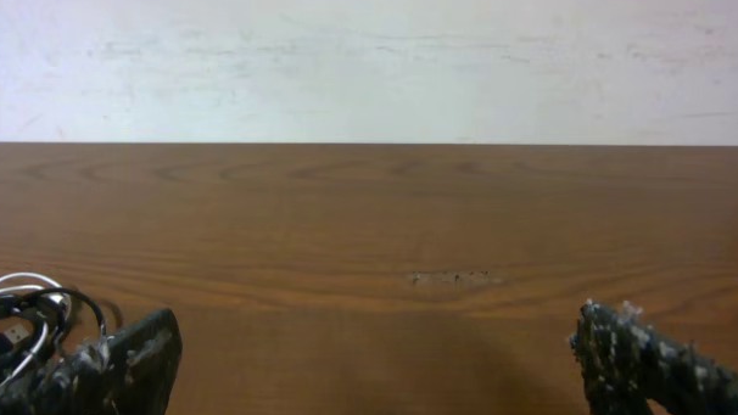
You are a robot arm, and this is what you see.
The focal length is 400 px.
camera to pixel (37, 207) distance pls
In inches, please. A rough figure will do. 19
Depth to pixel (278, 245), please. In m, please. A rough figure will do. 0.40
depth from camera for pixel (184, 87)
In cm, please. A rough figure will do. 58
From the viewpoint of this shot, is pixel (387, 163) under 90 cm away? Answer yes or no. Yes.
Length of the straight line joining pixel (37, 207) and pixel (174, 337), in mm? 529
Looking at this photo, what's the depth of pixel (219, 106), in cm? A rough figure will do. 59
